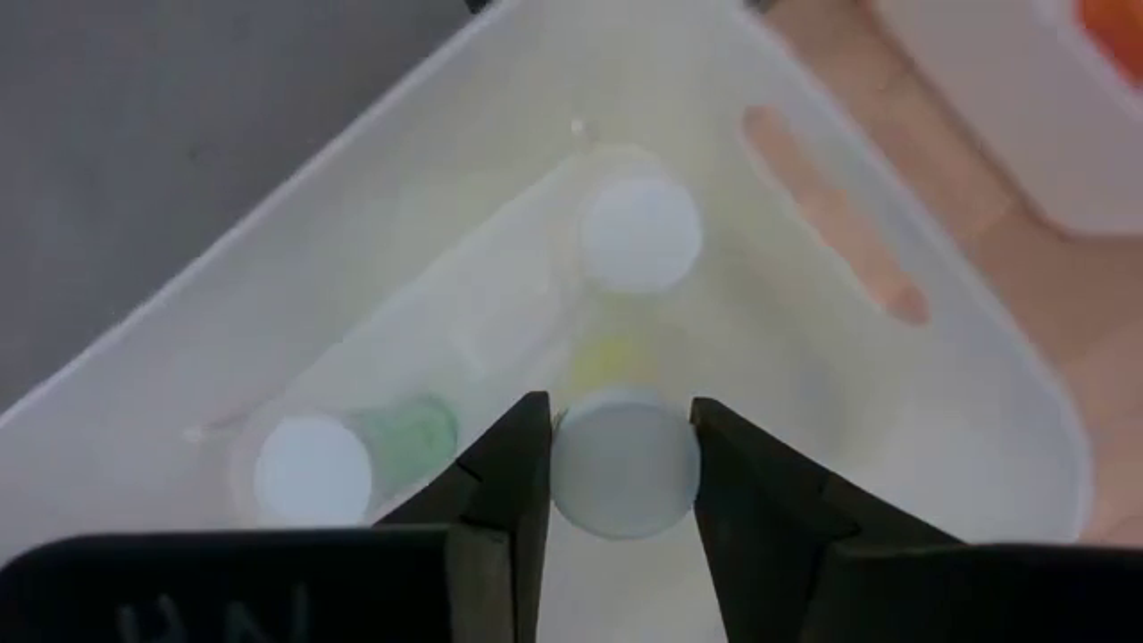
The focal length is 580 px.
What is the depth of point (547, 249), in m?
0.185
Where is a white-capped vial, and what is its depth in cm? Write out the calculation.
Position in the image: (624, 467)
Edges: (625, 392), (625, 538)
Size in pixels = 538 - 392 = 146 px
Physical size ≈ 2.5 cm
Distance = focal length × physical size / size in pixels = 580 × 2.5 / 146 = 9.9 cm
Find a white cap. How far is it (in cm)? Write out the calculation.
Position in the image: (638, 236)
Edges: (581, 238), (702, 230)
Size in pixels = √((702 - 581)² + (238 - 230)²) = 121 px
Physical size ≈ 2.5 cm
Distance = focal length × physical size / size in pixels = 580 × 2.5 / 121 = 12.0 cm
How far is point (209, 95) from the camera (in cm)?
19.6
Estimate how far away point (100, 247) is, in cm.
19.8
